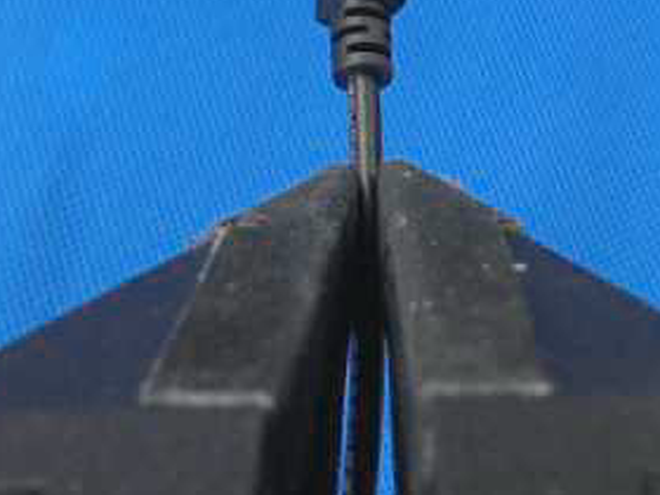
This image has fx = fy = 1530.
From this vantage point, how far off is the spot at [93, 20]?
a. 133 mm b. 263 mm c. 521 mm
b

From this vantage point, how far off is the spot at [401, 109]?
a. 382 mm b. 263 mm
b

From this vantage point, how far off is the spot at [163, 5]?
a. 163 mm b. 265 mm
b

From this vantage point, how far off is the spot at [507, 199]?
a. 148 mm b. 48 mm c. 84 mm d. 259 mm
d

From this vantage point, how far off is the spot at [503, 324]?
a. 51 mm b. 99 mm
b

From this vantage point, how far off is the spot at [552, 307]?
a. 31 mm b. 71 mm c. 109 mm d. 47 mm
c

